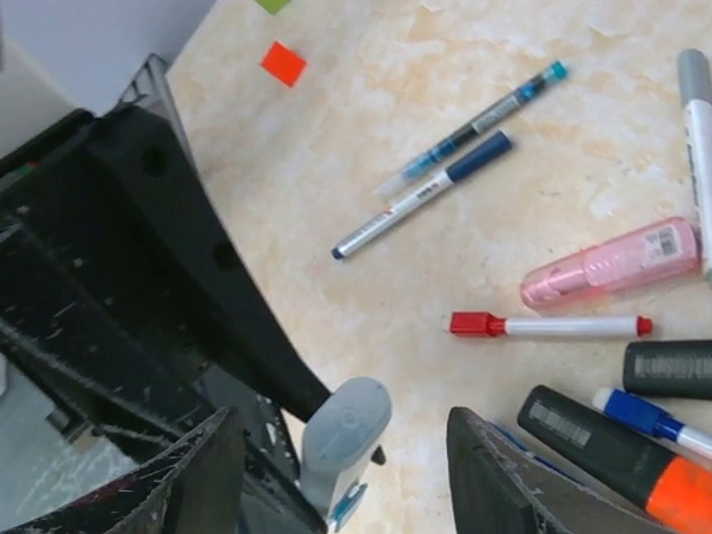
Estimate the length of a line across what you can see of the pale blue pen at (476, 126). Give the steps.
Real span ≈ 13.8 cm
Edges: (379, 193), (563, 67)
Span in the image = √((563 − 379)² + (193 − 67)²) = 223 px
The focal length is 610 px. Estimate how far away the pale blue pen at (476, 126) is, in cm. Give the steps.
Depth = focal length × real span ÷ span in the image = 610 × 13.8 ÷ 223 = 37.7 cm
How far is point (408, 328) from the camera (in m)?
0.378
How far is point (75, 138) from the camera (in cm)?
15.9
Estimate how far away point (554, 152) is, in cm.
34.0
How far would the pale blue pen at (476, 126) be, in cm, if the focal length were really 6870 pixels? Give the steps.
Depth = focal length × real span ÷ span in the image = 6870 × 13.8 ÷ 223 = 425.1 cm
